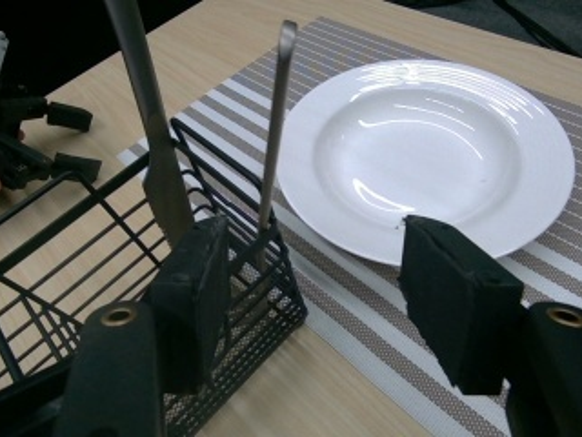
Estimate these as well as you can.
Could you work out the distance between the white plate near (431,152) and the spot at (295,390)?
0.21 metres
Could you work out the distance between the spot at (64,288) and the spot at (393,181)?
0.27 metres
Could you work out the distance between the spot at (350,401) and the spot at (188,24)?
0.50 metres
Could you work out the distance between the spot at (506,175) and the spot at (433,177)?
0.05 metres
